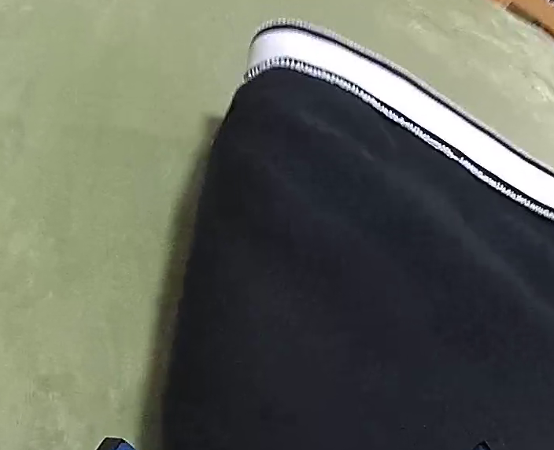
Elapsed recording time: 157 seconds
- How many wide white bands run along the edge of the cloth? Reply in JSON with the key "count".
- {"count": 1}
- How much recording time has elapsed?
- The elapsed recording time is 157 seconds.
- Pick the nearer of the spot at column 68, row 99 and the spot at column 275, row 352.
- The nearer one is the spot at column 275, row 352.
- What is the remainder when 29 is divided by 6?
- The remainder is 5
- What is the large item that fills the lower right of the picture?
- It is a piece of black fabric, possibly a garment, with a stitched edge.
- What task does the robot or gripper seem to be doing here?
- It seems to be handling or folding a piece of fabric laid on a flat surface.
